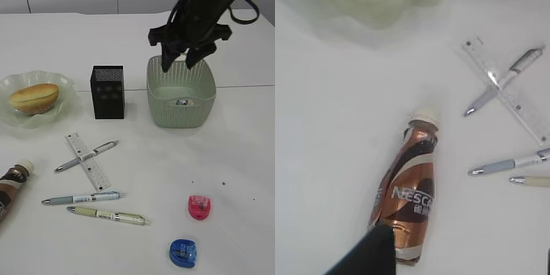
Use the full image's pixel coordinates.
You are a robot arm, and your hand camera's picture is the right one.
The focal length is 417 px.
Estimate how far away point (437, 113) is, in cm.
46.4
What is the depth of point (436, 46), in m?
0.523
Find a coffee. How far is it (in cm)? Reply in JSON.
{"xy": [410, 192], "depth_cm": 40.8}
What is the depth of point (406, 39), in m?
0.518
